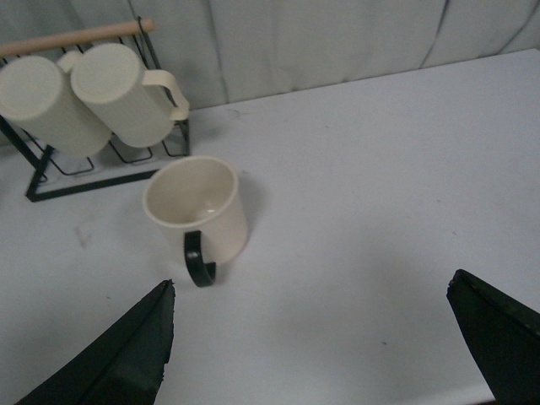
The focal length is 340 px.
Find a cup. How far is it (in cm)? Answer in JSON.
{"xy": [191, 198], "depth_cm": 39.7}
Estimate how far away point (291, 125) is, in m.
0.521
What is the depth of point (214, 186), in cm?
38.3
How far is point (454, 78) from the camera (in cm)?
56.1
